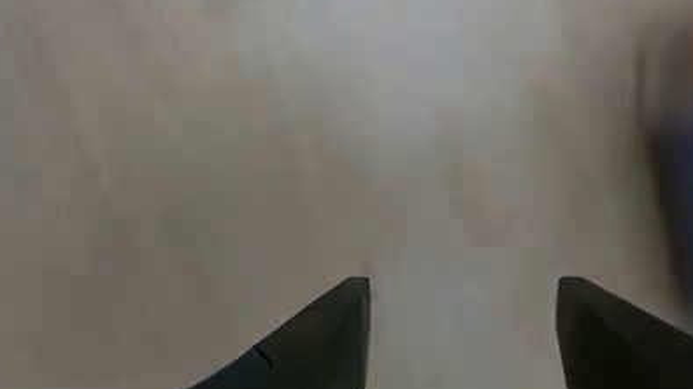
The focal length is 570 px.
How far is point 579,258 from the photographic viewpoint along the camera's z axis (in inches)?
7.09

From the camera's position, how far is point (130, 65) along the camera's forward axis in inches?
6.54

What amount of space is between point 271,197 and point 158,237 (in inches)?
1.34

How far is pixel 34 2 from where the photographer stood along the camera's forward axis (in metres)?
0.16

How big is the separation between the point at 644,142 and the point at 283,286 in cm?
12.4

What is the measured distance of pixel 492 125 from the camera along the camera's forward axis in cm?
17.4

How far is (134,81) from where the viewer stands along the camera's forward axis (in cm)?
16.7

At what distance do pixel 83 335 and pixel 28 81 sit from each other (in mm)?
73

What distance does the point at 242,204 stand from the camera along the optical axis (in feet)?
0.56

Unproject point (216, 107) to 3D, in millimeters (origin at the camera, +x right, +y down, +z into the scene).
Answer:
(-37, -25, 169)

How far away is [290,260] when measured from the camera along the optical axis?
17.4 centimetres

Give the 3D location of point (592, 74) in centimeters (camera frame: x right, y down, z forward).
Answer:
(7.8, -3.8, 17.4)

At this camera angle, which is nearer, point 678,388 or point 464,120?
point 678,388

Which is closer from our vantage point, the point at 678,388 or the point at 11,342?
the point at 678,388

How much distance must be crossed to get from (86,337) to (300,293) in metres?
0.06

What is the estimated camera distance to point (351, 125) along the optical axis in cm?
17.1

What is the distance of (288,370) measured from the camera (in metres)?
0.07

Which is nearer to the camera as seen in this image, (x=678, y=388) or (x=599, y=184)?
(x=678, y=388)

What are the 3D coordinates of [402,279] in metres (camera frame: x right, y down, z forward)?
(0.018, 0.027, 0.177)

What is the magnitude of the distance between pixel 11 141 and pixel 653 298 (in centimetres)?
20.3
